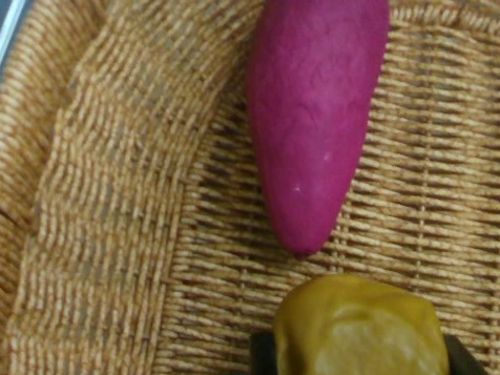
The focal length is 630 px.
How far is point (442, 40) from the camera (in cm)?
25.4
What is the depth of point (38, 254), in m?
0.20
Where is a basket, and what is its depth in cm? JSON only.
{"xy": [69, 263], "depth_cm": 21.1}
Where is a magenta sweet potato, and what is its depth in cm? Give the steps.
Pixel: (316, 117)
Edges: (248, 106), (364, 132)
Apparent size = sqrt((364 - 248)**2 + (132 - 106)**2) = 119 px
Real size ~ 4.1 cm
Depth = focal length * real size / apparent size = 630 * 4.1 / 119 = 21.7 cm
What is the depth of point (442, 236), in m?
0.23
